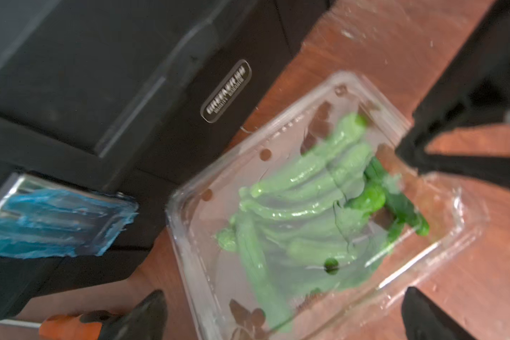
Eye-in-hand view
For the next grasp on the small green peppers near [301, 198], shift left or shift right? right
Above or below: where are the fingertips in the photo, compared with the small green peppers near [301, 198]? below
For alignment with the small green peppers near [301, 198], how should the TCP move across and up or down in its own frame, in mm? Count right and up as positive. (12, -36)
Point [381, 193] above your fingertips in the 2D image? yes
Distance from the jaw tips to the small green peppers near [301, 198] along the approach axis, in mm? 111
